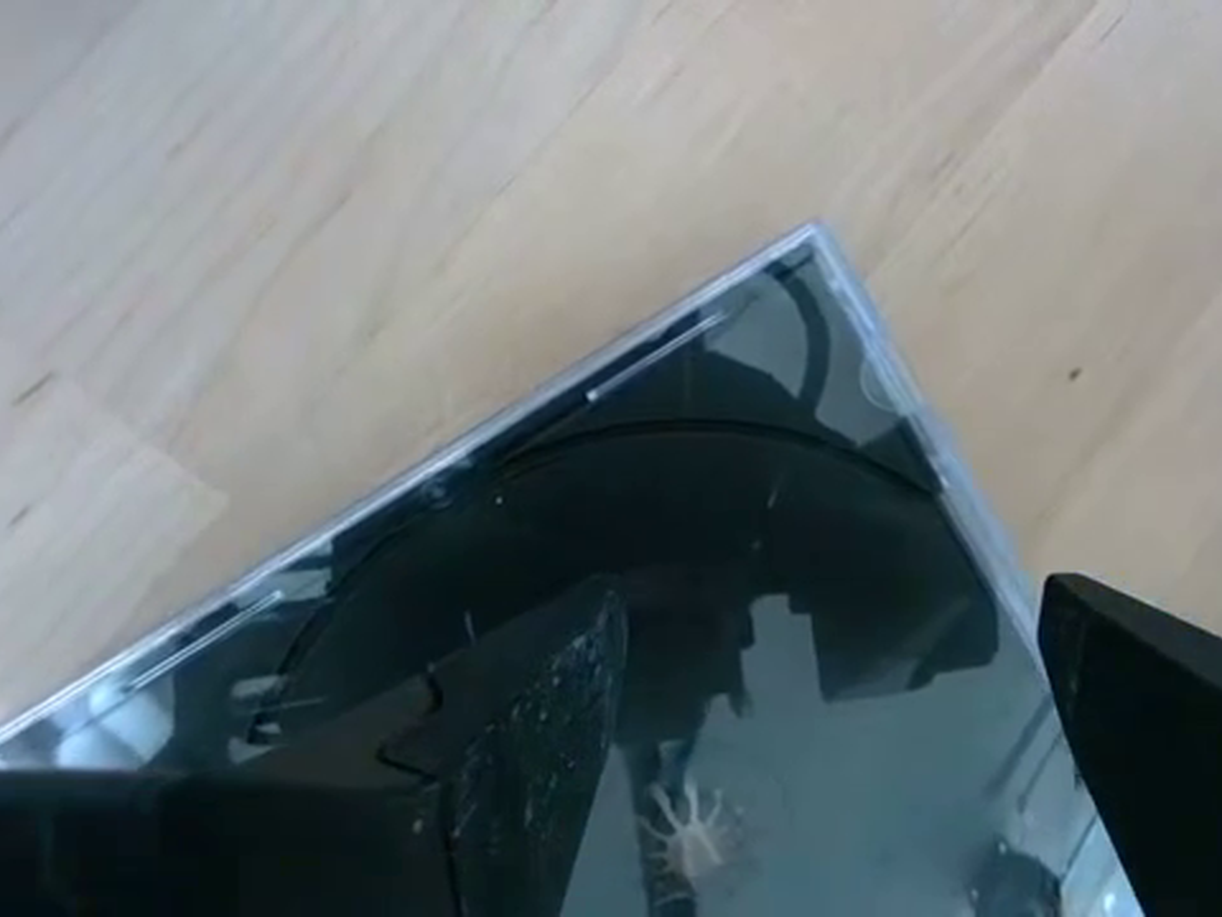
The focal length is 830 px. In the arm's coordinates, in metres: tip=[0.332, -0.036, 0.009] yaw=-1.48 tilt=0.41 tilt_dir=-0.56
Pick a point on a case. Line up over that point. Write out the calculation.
Case: pixel (681, 538)
Spot straight below the gripper: (782, 594)
Gap right in the image ≈ -0.014 m
Gap up in the image ≈ 0.008 m
Image right, in the arm's axes = (cos(yaw), sin(yaw)) = (cos(-1.48), sin(-1.48)) = (0.091, -0.996)
Image up, in the arm's axes = (-sin(yaw), cos(yaw)) = (0.996, 0.091)
Move = gap right * image right + gap up * image up = -0.014 * (0.091, -0.996) + 0.008 * (0.996, 0.091) = (0.007, 0.015) m
Goal = tip + move = (0.332, -0.036) + (0.007, 0.015) = (0.339, -0.021) m
Distance to move = sqrt(0.007^2 + 0.015^2) = 0.017 m
Lined up already (within 0.02 m)? 0.017 < 0.02, so yes
